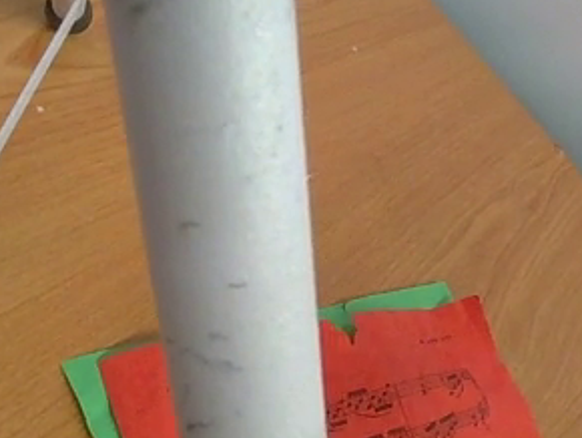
Q1. Would you say pixel 574,426 or the green page at 97,404 is farther from the camera?
A) pixel 574,426
B) the green page at 97,404
A1. A

Q2. Pixel 352,135: less than 30 centimetres from camera?
A) No
B) Yes
A2. A

Q3. What's the length of the vector from pixel 574,426 to the green page at 97,404?
A) 4.5 centimetres
B) 25.9 centimetres
C) 8.0 centimetres
D) 14.4 centimetres
A3. B

